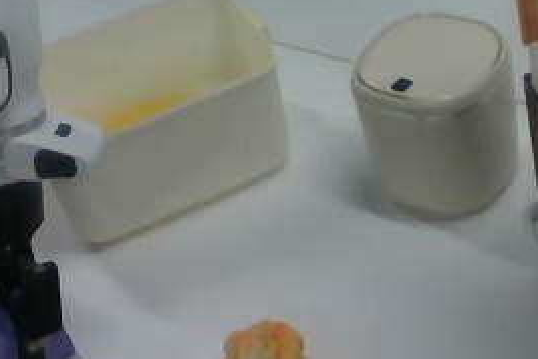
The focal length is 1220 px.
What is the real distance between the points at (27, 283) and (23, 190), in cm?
7.2
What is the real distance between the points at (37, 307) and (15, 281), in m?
0.035
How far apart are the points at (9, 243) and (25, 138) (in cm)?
9.3
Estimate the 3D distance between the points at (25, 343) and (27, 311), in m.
0.044
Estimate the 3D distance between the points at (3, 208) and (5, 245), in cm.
3.2
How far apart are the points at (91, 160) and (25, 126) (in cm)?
5.8
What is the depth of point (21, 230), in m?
0.974
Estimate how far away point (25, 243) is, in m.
0.980
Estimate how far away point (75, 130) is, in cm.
97.5
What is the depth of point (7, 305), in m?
0.981
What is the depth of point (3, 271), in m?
0.986
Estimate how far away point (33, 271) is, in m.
0.959
